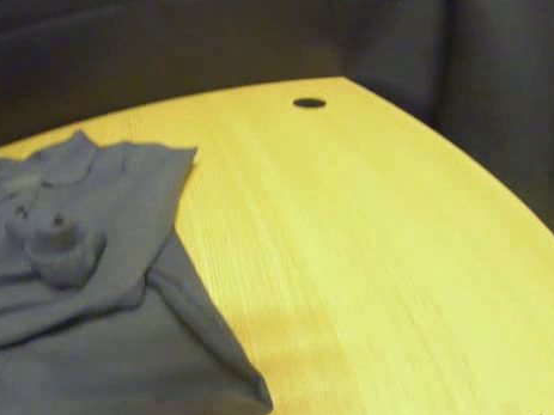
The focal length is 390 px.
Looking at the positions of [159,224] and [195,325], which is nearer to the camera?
[195,325]

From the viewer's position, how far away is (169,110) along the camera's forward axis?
663 mm

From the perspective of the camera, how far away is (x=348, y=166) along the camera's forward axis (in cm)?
46.1

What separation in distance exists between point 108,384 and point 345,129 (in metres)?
0.479

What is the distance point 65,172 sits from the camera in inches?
18.97

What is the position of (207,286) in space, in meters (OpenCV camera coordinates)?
(-0.056, 0.073, 0.304)

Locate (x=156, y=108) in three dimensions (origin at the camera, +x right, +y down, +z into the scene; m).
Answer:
(-0.208, -0.217, 0.679)

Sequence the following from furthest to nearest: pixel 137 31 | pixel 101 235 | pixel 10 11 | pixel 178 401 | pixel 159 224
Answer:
pixel 137 31
pixel 10 11
pixel 159 224
pixel 101 235
pixel 178 401

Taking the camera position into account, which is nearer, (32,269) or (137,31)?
(32,269)

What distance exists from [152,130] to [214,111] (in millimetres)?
114

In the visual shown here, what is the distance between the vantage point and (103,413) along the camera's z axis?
189mm

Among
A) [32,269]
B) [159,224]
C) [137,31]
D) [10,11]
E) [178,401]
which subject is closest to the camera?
[178,401]

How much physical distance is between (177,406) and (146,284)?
129 mm

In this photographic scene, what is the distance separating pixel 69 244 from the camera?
267 millimetres

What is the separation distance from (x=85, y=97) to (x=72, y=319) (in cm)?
51.0

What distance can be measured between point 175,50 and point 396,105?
459mm

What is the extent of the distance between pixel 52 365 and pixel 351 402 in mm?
220

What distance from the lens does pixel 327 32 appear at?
0.668 meters

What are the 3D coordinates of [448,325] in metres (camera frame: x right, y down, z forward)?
(0.140, 0.089, 0.266)

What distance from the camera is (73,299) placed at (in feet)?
0.866

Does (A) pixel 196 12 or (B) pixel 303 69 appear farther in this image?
(B) pixel 303 69

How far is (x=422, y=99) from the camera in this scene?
76.2cm

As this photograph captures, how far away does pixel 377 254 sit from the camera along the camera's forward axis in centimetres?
33.2
